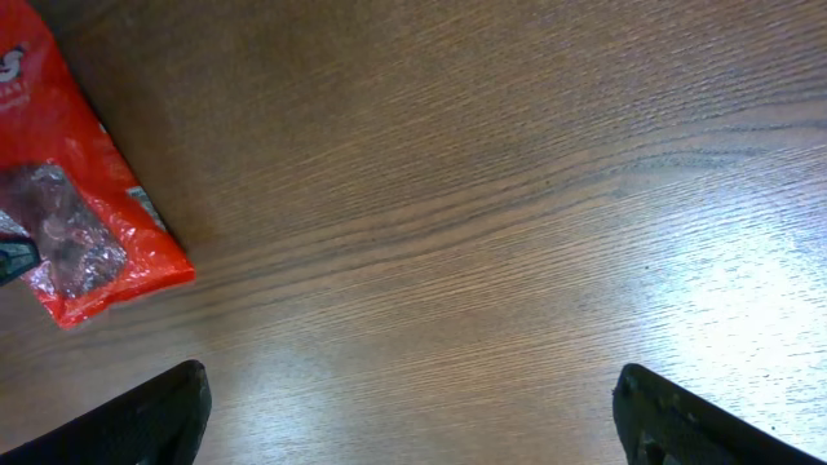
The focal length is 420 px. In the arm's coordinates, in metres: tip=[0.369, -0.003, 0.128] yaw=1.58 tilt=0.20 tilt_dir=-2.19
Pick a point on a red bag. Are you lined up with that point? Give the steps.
Red bag: pixel (75, 206)
Where the gripper would land: (452, 218)
Gap right in the picture ~ -0.211 m
Gap up in the picture ~ 0.002 m
Picture right, in the arm's axes = (cos(yaw), sin(yaw)) = (cos(1.58), sin(1.58)) = (-0.009, 1.000)
Picture up, in the arm's axes = (-sin(yaw), cos(yaw)) = (-1.000, -0.009)
Move = gap right * picture right + gap up * picture up = -0.211 * (-0.009, 1.000) + 0.002 * (-1.000, -0.009) = (0.000, -0.211) m
New position = tip + move = (0.369, -0.003) + (0.000, -0.211) = (0.369, -0.214) m
Distance to move = sqrt(0.000**2 + (-0.211)**2) = 0.211 m
Lined up (within 0.02 m)? 0.211 >= 0.02, so no
